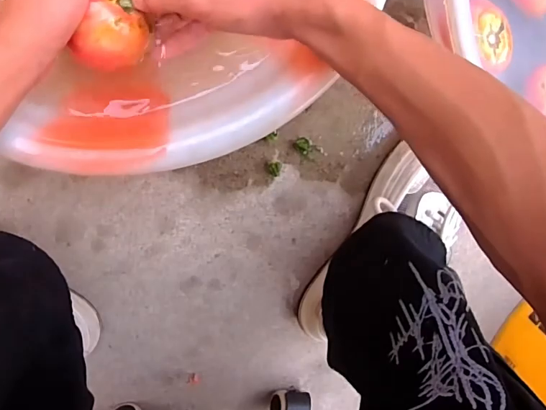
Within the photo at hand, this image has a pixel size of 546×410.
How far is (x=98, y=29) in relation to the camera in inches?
10.18

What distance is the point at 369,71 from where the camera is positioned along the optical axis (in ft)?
0.773

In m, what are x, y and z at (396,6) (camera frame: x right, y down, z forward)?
(0.135, -0.194, 0.409)

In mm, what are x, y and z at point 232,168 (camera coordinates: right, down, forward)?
(-39, -35, 424)

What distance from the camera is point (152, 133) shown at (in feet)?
0.949

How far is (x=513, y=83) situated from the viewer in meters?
0.394

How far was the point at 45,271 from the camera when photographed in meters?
0.300

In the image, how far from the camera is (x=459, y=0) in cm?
29.4

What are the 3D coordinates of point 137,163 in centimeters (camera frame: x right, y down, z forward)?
(-8.8, -2.7, 27.8)

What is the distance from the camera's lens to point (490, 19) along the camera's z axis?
13.47 inches

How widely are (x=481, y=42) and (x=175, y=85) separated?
10.66 inches

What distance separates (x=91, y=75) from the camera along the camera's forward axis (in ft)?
0.982

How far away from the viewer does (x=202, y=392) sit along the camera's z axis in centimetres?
53.4
